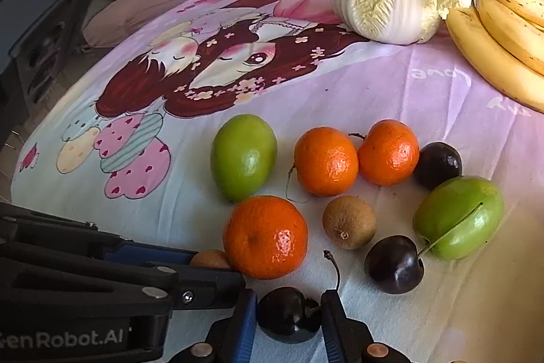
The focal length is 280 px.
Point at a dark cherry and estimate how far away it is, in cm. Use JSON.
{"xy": [287, 314], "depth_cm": 10.8}
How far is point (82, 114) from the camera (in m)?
0.272
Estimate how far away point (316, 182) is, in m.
0.140
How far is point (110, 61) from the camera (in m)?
0.337
